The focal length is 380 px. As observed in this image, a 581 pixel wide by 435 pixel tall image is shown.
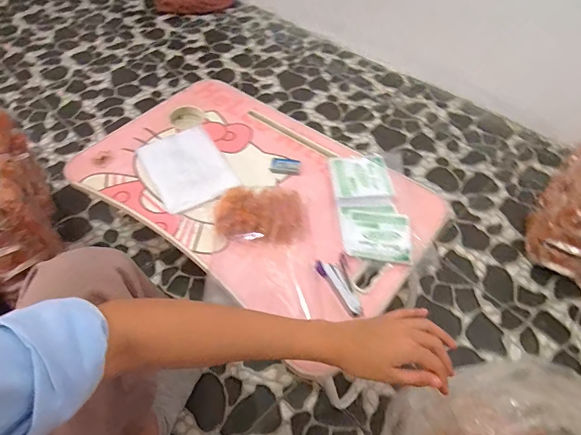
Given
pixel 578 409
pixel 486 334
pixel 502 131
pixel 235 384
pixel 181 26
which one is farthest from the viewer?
pixel 181 26

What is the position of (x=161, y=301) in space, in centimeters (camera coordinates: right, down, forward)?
(-11.2, 7.3, 32.3)

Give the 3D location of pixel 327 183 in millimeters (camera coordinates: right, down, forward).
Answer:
(61, -59, 668)

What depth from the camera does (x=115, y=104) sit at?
3.656 ft

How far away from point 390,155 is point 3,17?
1.436 metres

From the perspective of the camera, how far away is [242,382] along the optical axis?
697 mm

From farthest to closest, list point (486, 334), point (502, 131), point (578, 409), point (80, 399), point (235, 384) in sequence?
point (502, 131) → point (486, 334) → point (235, 384) → point (578, 409) → point (80, 399)

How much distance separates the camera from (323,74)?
50.65 inches

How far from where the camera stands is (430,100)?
3.973 feet

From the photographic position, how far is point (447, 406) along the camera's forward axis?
2.004 ft

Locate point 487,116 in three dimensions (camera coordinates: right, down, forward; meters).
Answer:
(0.573, -0.298, 1.175)

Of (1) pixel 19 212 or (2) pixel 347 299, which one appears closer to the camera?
(2) pixel 347 299

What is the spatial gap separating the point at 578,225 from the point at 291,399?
0.634 meters

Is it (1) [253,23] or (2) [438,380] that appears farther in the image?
(1) [253,23]

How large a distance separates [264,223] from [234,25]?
1.164 metres

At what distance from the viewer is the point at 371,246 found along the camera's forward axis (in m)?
0.595

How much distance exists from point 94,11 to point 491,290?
1.564 meters

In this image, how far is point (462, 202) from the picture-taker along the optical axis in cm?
99.0

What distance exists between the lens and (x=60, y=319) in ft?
0.823

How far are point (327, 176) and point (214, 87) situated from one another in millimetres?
349

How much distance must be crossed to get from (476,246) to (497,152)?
0.339 metres

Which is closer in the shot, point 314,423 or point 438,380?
point 438,380

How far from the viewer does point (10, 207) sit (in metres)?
0.563
